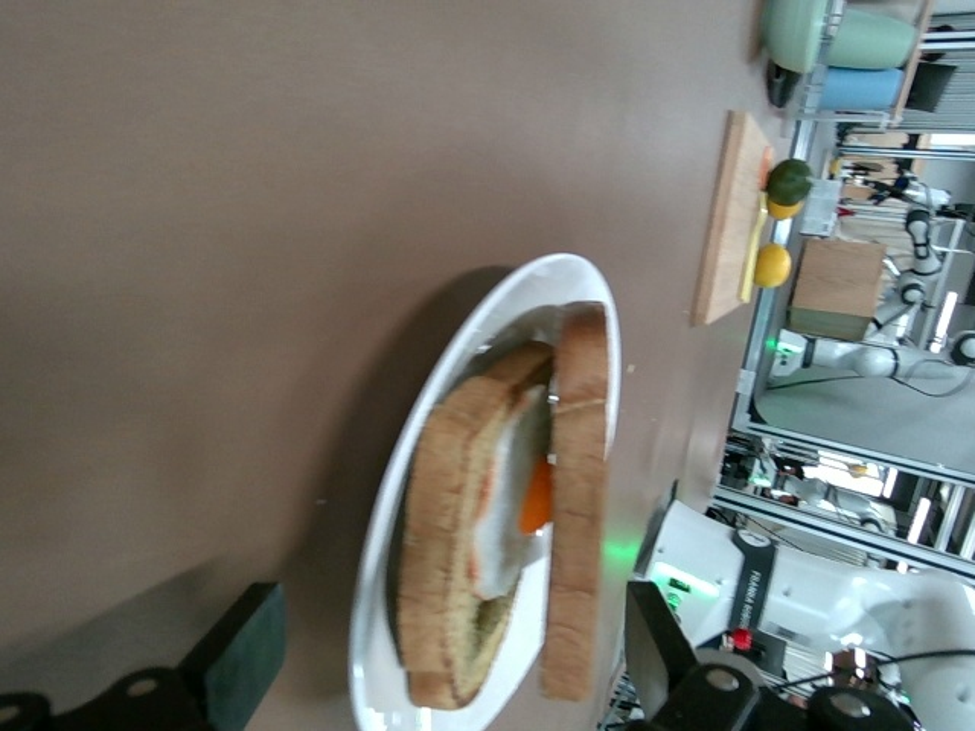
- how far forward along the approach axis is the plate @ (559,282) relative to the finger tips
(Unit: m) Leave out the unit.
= 0.101
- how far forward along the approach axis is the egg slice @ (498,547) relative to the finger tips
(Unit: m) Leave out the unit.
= 0.062
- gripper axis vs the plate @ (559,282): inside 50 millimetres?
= Nope
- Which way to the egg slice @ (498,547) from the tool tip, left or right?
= right
